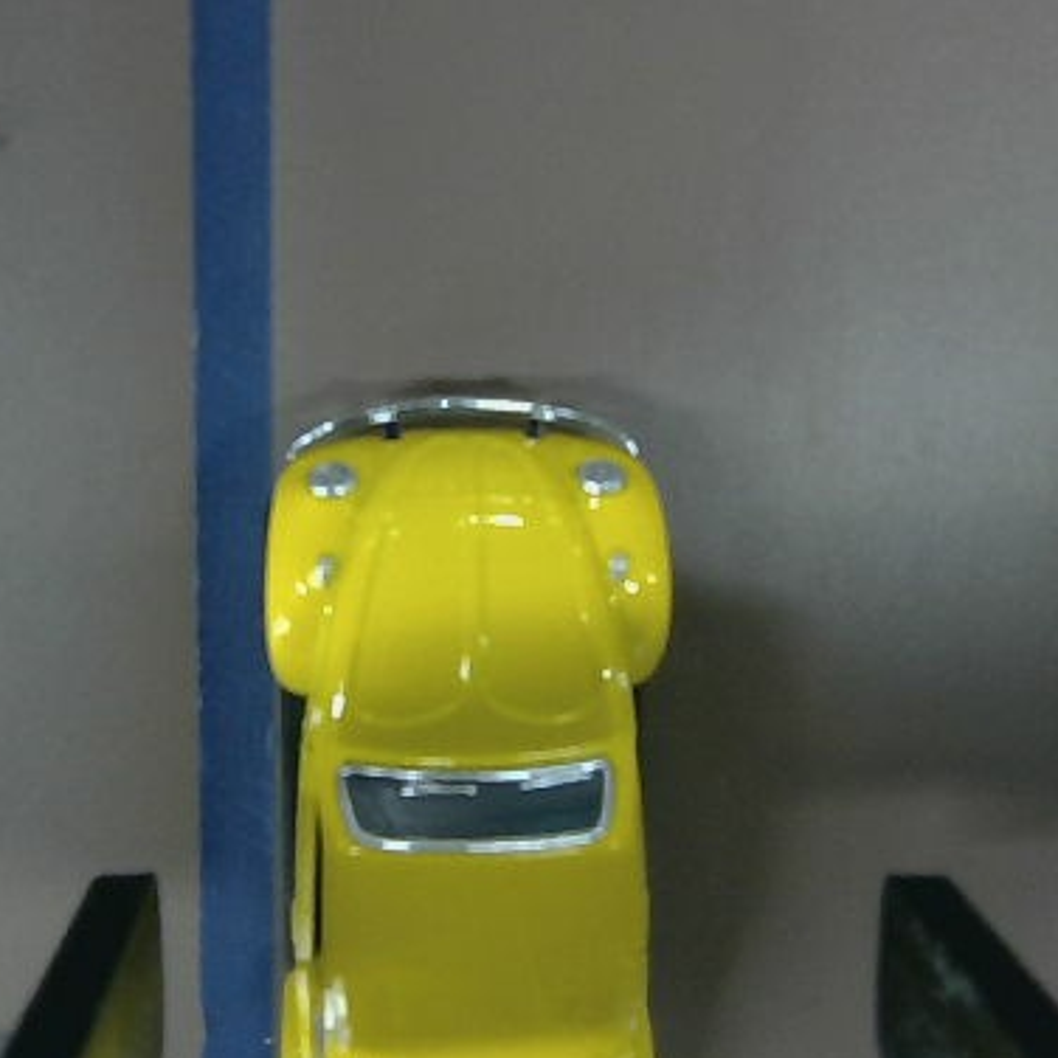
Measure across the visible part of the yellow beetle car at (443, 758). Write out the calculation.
Actual span ~ 3.7 cm
Edge pixels: (299, 758), (634, 758)
Span in pixels = 634 - 299 = 335 px
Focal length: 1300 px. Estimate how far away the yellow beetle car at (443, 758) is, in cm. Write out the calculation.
Depth = focal length * actual span / span in pixels = 1300 * 3.7 / 335 = 14.4 cm
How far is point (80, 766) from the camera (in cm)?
17.8
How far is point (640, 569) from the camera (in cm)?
14.8
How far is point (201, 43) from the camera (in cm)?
16.6
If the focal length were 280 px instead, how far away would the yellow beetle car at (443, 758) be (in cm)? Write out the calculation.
Depth = focal length * actual span / span in pixels = 280 * 3.7 / 335 = 3.1 cm
